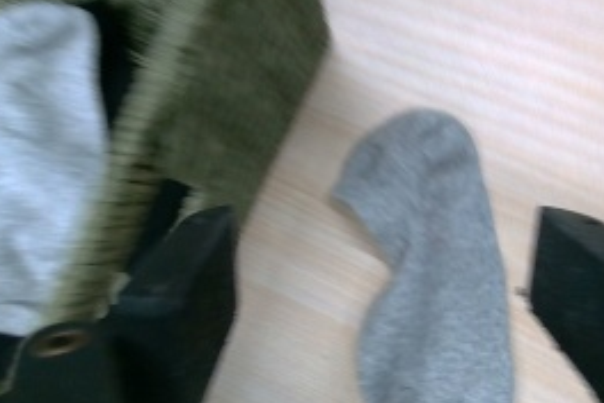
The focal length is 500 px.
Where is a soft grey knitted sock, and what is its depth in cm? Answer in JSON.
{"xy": [433, 346], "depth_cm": 22.5}
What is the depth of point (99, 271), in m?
0.124
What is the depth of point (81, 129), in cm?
20.9
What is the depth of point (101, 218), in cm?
11.7
